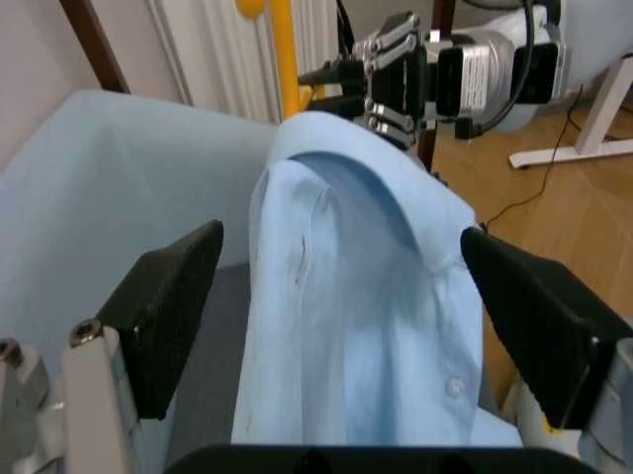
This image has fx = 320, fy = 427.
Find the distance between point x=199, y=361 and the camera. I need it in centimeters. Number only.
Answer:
66.2
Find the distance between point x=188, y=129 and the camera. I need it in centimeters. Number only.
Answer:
60.1
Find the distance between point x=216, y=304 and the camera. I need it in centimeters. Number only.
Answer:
72.4
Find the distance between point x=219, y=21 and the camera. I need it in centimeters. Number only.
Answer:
97.0
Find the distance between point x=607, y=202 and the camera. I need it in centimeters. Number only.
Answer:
125.3
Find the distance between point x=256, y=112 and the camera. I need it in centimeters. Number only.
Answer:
117.1
